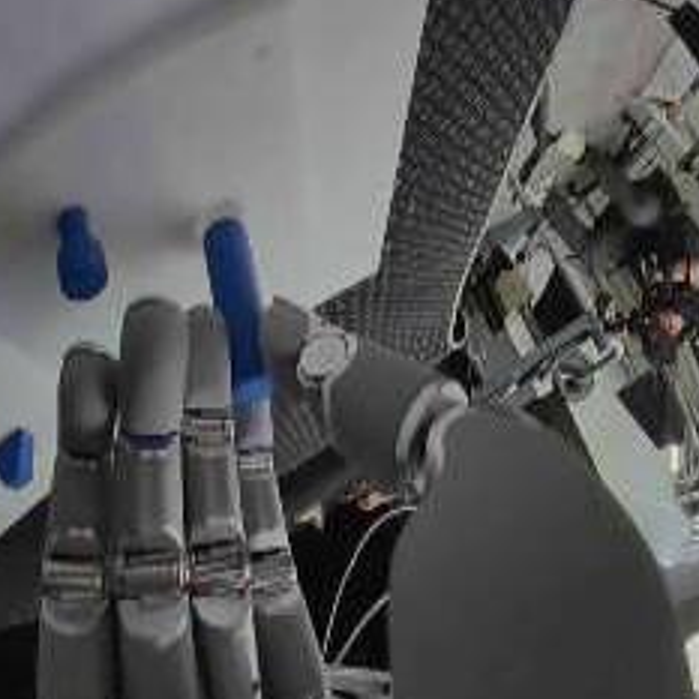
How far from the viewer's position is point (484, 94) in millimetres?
180

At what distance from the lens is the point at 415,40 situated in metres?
0.131

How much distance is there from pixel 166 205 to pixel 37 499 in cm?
19.3

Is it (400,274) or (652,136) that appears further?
(652,136)

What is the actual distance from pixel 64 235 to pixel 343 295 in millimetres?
188

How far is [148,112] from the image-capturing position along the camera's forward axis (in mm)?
96

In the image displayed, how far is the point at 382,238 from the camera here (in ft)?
0.752

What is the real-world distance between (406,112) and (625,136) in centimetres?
296.3

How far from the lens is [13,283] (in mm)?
98

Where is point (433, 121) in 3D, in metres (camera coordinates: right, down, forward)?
(0.038, -0.087, 0.180)

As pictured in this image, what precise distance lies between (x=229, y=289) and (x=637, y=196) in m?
2.767

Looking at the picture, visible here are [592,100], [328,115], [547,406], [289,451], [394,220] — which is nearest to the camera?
[328,115]

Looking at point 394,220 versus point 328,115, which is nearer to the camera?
point 328,115

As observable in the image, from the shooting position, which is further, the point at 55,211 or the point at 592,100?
the point at 592,100

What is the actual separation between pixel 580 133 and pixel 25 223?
266.6cm

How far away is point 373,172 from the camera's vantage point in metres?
0.179

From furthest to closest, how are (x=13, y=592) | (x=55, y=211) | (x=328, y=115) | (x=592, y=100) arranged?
(x=592, y=100)
(x=13, y=592)
(x=328, y=115)
(x=55, y=211)

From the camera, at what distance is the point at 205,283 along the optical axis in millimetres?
165

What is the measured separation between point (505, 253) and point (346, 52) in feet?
4.434

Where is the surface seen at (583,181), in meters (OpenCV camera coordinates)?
(1.630, -1.033, 2.562)

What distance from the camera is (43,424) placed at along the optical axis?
0.507 feet

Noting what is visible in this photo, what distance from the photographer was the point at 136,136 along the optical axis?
9.8cm

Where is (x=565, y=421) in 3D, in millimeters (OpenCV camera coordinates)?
(731, 165, 1234)
